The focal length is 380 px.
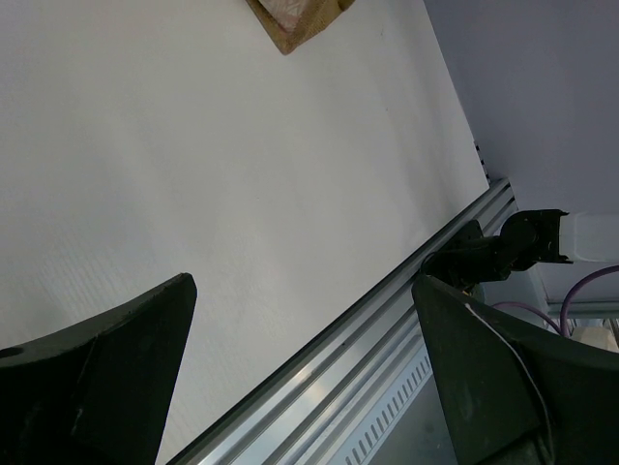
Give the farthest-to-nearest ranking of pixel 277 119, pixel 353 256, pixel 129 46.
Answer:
pixel 353 256 > pixel 277 119 > pixel 129 46

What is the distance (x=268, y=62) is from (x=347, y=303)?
0.858 ft

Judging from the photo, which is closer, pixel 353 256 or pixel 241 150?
pixel 241 150

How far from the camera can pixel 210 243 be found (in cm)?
30.6

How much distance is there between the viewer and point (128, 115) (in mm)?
278

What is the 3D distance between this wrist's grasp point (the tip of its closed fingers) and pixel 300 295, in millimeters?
213

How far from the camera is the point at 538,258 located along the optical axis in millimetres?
452

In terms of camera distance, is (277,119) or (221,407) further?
(277,119)

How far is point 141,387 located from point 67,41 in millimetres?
267

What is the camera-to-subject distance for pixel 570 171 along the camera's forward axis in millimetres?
688

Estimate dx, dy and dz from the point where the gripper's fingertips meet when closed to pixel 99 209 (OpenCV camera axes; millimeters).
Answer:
(-142, -37, 106)

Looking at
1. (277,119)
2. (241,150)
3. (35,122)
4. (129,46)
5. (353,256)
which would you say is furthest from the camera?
(353,256)

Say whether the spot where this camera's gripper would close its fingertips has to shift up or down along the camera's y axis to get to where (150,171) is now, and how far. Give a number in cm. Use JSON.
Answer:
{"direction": "up", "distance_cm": 6.8}

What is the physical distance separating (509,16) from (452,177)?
314mm

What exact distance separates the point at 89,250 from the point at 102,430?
0.196 meters

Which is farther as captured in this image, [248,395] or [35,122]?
[248,395]

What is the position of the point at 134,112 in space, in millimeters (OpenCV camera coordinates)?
(-133, -93, 282)

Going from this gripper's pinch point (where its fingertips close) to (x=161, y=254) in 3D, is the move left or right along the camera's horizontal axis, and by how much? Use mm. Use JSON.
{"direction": "left", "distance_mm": 109}

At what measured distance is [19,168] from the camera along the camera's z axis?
0.229m

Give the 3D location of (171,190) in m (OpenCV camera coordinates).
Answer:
(-0.108, -0.035, 0.291)

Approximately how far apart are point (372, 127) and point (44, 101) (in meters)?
0.353

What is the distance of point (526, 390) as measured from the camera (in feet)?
0.248

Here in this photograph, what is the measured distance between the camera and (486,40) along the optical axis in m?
0.685

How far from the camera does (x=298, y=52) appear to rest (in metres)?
0.414

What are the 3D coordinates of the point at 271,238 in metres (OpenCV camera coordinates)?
(-0.036, 0.003, 0.347)

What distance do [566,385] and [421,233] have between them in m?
0.466

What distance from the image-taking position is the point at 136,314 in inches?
3.92
